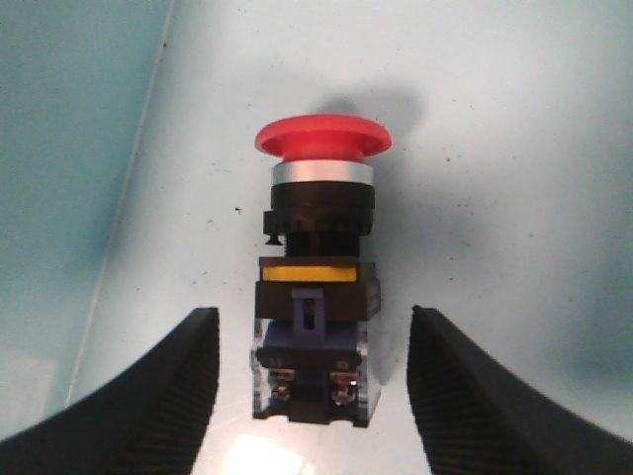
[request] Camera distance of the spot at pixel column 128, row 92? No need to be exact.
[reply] around 0.17 m
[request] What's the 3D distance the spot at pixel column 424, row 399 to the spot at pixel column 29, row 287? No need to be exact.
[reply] around 0.12 m
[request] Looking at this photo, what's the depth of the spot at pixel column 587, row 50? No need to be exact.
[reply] around 0.15 m
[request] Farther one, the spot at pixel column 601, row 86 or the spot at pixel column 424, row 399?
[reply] the spot at pixel column 601, row 86
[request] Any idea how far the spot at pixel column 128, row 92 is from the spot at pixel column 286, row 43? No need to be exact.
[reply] around 0.06 m
